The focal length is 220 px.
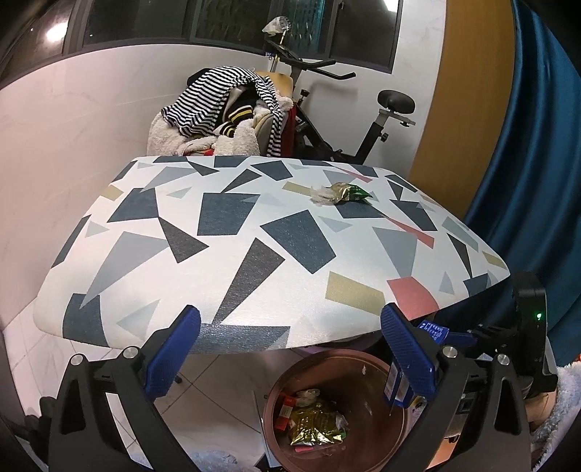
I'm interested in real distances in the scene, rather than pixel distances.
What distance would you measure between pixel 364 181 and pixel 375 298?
43.5 cm

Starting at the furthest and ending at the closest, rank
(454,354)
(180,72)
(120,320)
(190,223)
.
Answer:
1. (180,72)
2. (190,223)
3. (120,320)
4. (454,354)

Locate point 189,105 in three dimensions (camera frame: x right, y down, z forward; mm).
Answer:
(-443, -605, 786)

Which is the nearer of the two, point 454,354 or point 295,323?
point 454,354

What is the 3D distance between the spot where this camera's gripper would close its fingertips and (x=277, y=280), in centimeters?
15.3

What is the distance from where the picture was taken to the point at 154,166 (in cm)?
52.2

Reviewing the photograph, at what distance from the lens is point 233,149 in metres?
0.756

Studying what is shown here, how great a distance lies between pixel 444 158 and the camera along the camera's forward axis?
647mm

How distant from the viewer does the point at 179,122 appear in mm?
792

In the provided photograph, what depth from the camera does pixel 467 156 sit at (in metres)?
0.585

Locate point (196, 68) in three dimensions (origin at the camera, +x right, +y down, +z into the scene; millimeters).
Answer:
(-510, -961, 882)

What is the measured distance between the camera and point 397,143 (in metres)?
1.195

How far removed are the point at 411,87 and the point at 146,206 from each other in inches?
57.44

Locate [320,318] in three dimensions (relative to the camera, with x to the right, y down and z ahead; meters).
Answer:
(0.037, 0.089, 0.246)

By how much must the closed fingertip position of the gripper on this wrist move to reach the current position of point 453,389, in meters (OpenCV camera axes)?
(0.053, 0.013, -0.086)

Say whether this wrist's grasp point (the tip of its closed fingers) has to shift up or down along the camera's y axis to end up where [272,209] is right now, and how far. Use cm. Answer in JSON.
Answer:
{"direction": "up", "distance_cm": 9.4}

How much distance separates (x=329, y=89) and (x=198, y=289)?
1521 millimetres

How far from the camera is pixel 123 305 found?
0.206 m

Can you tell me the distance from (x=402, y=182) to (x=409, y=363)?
0.751 meters

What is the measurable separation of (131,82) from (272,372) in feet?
4.361

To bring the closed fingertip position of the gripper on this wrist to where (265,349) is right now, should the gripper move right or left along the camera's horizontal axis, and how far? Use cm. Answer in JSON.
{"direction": "left", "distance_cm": 2.4}

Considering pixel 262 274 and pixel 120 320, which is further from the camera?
pixel 262 274

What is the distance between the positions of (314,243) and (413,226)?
262mm

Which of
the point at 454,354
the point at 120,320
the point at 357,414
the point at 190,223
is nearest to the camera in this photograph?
the point at 454,354

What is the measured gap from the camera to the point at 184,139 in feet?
2.704

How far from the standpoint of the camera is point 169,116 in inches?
30.35

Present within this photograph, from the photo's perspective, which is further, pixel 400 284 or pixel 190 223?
pixel 190 223
